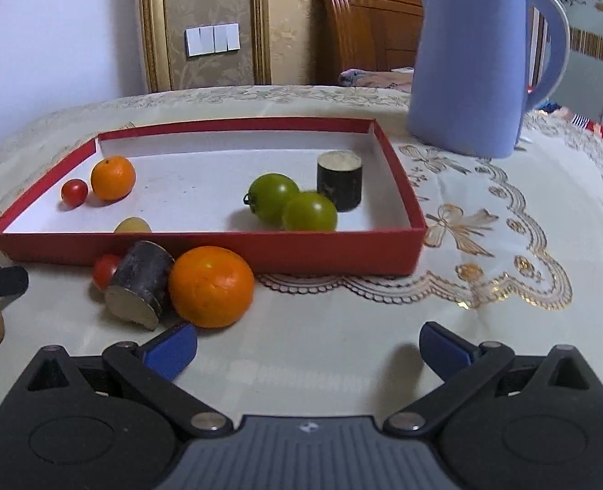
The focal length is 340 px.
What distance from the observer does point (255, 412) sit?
0.130 m

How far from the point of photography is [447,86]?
1.072 ft

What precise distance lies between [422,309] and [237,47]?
105.0cm

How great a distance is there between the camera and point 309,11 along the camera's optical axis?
1.040 m

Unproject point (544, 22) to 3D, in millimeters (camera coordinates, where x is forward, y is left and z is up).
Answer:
(2085, -2331, 2153)

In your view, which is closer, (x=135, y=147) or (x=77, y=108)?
(x=135, y=147)

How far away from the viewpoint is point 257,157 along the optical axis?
1.056 ft

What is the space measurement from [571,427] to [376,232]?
0.451 feet

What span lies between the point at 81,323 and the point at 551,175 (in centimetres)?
46.7

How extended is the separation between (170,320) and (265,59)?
1.080 metres

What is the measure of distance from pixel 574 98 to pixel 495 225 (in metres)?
3.477

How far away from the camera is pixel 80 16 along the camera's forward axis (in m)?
0.665

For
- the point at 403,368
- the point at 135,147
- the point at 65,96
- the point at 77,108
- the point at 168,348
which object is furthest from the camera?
the point at 65,96

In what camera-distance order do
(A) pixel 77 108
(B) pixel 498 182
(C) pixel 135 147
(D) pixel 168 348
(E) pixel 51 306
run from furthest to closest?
(A) pixel 77 108, (C) pixel 135 147, (B) pixel 498 182, (E) pixel 51 306, (D) pixel 168 348

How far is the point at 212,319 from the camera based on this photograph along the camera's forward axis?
156 mm

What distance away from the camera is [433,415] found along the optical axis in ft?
0.188

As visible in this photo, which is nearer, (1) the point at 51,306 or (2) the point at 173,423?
(2) the point at 173,423

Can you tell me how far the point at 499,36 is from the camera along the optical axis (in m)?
0.270

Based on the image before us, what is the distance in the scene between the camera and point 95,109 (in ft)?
2.011

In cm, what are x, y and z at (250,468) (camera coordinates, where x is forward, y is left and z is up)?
(4.5, 0.8, -3.6)

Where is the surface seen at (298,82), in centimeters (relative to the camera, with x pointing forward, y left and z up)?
(117.1, 1.5, 60.9)

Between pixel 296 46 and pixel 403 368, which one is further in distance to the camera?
pixel 296 46

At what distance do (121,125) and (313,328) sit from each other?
489mm
